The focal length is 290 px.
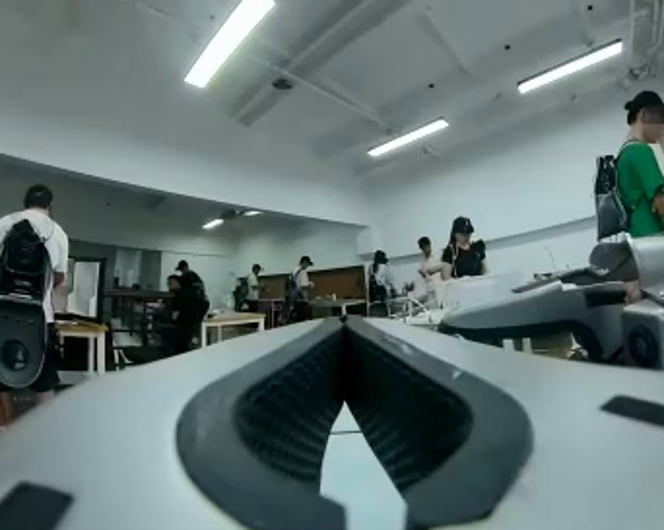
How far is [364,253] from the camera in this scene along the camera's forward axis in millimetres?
5509

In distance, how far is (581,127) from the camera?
299.3cm

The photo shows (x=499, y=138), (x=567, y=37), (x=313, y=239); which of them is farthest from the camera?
(x=313, y=239)

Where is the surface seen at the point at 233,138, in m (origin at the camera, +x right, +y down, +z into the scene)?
(-1.337, -1.631, 3.550)

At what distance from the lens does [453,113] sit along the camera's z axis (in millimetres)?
3579

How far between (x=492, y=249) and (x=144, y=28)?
5362mm

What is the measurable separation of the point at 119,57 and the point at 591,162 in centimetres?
610.7

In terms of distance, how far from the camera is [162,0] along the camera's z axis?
5.779 ft

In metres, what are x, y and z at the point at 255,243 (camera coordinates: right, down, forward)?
(-1.582, -0.404, 6.025)

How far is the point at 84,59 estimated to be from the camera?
2.12 metres

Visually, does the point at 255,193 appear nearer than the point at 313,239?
Yes

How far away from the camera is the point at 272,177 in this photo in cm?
400.4

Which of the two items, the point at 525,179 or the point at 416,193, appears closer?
the point at 525,179

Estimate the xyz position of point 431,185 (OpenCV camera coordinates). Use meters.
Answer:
(1.695, -1.282, 4.650)

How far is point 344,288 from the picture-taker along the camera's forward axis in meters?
5.70

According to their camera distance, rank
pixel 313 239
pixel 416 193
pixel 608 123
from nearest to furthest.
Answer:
1. pixel 608 123
2. pixel 416 193
3. pixel 313 239

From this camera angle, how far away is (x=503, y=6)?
1.88 metres

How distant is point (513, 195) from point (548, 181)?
54.1cm

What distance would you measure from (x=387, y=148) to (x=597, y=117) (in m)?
3.05

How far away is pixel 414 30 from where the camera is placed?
2282 mm

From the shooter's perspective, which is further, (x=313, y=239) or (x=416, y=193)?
(x=313, y=239)

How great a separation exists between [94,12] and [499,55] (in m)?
4.54

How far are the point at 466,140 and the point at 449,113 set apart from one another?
79.1 cm
